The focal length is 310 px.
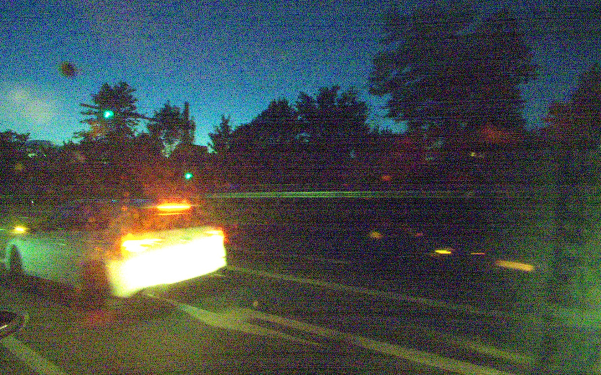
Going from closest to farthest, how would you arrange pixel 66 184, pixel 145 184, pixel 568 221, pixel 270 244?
pixel 270 244 → pixel 568 221 → pixel 145 184 → pixel 66 184

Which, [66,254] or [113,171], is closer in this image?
[66,254]

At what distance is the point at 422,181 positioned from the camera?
1348cm

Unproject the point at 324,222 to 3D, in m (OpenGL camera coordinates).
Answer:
(1.09, -1.31, -14.39)

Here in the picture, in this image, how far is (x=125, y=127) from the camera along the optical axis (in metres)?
34.3

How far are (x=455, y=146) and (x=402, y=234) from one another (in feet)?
23.5

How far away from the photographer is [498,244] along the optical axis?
996cm

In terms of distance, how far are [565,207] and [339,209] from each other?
337 inches

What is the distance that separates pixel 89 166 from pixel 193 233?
1498 inches

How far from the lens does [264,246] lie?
9.29m

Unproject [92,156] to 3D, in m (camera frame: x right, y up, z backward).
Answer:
(-25.81, 4.41, -38.02)

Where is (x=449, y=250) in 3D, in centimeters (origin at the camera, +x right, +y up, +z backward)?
(426, -158, -880)

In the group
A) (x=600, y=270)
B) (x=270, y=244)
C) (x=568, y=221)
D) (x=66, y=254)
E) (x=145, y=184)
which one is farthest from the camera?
(x=145, y=184)

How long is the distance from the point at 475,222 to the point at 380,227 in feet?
11.6

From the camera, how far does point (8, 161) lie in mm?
49295

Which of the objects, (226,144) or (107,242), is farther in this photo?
(226,144)

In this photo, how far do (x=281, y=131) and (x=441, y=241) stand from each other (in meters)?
41.4

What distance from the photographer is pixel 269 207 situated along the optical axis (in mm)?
17373

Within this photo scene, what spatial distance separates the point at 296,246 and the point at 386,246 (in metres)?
2.74

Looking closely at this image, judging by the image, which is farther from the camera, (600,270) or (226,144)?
(226,144)

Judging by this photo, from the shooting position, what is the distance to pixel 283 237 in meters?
11.2

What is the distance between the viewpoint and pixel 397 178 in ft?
55.9

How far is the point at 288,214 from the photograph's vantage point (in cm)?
1602
